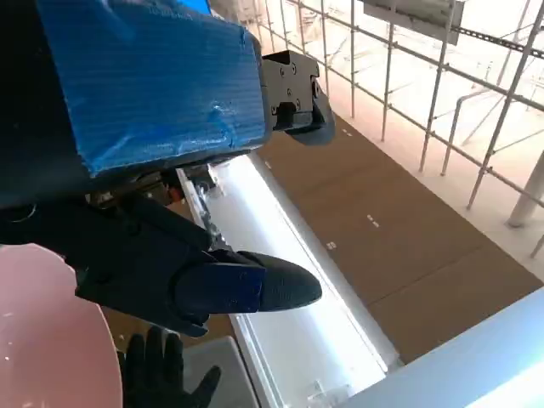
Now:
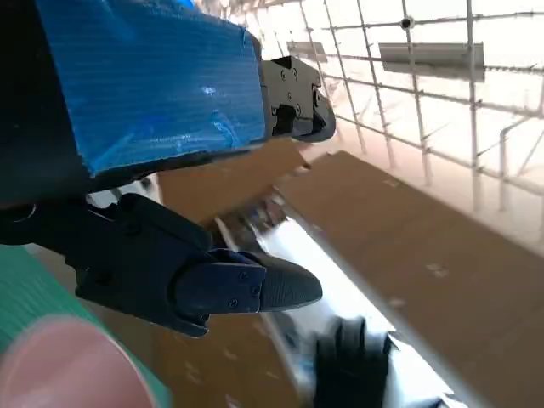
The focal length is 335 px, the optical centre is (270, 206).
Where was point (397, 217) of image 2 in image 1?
[348, 166]
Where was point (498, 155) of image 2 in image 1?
[451, 122]
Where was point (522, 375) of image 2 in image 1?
[424, 316]
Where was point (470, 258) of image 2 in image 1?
[405, 214]
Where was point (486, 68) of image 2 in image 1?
[461, 30]
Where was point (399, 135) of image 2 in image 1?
[365, 86]
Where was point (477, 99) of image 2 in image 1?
[445, 62]
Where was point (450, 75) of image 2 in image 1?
[427, 31]
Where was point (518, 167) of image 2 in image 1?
[466, 137]
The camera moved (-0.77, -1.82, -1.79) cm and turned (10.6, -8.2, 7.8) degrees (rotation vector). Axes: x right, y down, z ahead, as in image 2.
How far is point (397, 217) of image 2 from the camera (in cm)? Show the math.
Same point in image 1: (348, 166)
Lens distortion: small
With the camera's turn undone = (348, 166) rotated by (-10.6, 8.2, -7.8) degrees = (398, 214)
Disparity in y = 214 − 217 = -3 px, too small to triangulate
Depth by eye ≈ 253.5 cm
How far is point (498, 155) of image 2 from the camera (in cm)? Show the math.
Same point in image 1: (451, 122)
Lens distortion: small
With the camera's turn undone = (451, 122) rotated by (-10.6, 8.2, -7.8) degrees = (500, 153)
Disparity in x = 500 − 498 = 2 px, too small to triangulate
Depth by eye ≈ 251.9 cm
